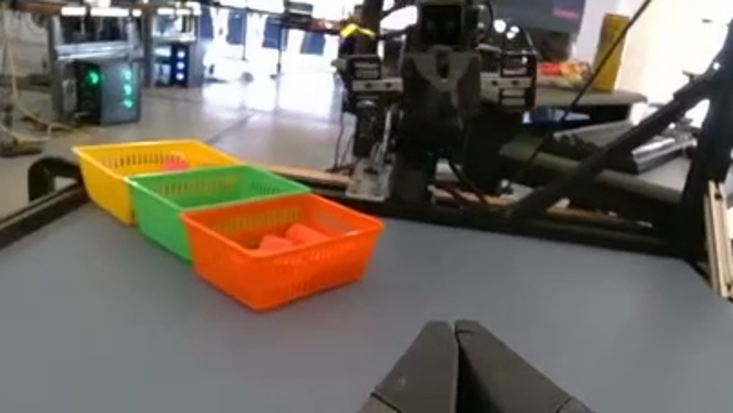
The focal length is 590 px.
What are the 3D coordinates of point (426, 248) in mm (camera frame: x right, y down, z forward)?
(67, 47, 653)

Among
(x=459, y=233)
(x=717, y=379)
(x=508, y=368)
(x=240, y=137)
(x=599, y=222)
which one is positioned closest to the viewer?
(x=508, y=368)

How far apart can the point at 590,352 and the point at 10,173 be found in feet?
11.887

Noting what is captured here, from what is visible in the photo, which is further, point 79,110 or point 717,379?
point 79,110

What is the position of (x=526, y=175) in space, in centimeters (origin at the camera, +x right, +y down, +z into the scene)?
(25.6, -4.9, 93.6)

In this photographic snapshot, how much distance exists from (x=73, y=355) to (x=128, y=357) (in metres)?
0.035

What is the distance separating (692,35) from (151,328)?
377.8 centimetres

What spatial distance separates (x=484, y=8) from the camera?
1.996ft

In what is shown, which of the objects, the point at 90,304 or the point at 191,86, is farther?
the point at 191,86

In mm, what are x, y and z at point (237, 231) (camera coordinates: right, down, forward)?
(-120, 25, 557)

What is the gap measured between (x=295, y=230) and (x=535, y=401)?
53.3 centimetres

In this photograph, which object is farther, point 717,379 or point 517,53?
point 517,53

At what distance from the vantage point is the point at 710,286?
642 millimetres

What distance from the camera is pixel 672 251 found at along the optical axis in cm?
73.0

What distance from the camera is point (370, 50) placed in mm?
581

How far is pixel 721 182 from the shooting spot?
0.701m

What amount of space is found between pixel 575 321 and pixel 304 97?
4678 millimetres

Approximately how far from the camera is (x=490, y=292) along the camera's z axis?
0.559 metres

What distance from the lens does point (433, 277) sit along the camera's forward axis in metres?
0.578

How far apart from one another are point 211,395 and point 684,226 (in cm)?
62.1

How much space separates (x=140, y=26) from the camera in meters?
4.866

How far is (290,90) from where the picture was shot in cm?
504.3

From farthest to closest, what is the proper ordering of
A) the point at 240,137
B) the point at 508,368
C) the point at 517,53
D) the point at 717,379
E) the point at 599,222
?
the point at 240,137 → the point at 599,222 → the point at 517,53 → the point at 717,379 → the point at 508,368
